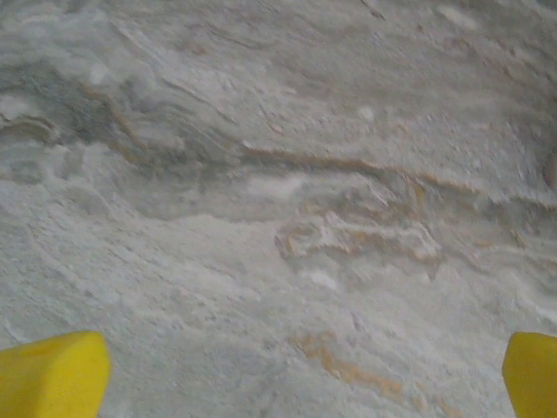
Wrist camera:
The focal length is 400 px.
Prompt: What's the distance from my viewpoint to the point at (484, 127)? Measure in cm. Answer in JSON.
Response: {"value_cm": 27.5}

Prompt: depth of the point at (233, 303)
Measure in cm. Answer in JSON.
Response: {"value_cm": 23.5}

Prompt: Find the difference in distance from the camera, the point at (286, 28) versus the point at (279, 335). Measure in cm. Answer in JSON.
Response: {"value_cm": 5.1}

